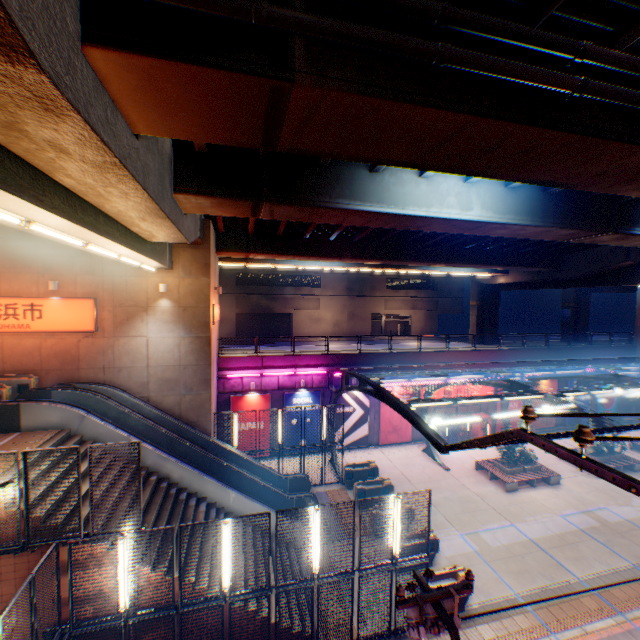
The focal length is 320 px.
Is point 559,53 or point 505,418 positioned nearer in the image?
point 559,53

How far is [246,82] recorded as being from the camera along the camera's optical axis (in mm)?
4344

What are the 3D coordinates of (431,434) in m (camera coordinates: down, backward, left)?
(3.66, -10.23, -3.56)

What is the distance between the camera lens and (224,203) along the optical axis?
9.80m

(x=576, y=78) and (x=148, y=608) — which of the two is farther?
(x=148, y=608)

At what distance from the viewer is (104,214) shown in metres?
7.86

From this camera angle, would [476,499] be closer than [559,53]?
No

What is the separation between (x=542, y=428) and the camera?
2791 cm

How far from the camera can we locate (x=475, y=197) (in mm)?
11359

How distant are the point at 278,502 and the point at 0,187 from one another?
15726 millimetres

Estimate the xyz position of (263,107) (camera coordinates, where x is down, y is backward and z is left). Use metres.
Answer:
(-3.26, -4.90, 0.87)

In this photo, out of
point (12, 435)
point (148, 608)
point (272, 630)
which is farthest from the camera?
point (12, 435)

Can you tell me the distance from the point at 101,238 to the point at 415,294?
144 ft

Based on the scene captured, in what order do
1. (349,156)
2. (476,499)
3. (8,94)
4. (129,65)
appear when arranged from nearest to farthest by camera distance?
(8,94) → (129,65) → (349,156) → (476,499)

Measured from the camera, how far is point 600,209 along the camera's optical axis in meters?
12.8

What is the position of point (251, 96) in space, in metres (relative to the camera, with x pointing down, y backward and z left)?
(-3.24, -4.64, 0.99)

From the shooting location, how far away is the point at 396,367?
24.0 metres

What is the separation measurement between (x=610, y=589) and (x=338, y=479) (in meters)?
12.5

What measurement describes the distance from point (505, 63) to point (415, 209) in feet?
20.1

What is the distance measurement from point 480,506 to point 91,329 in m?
21.9

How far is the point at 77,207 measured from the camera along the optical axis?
6543 millimetres

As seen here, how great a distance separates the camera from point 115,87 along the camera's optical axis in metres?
4.48

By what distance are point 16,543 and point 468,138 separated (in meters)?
13.3
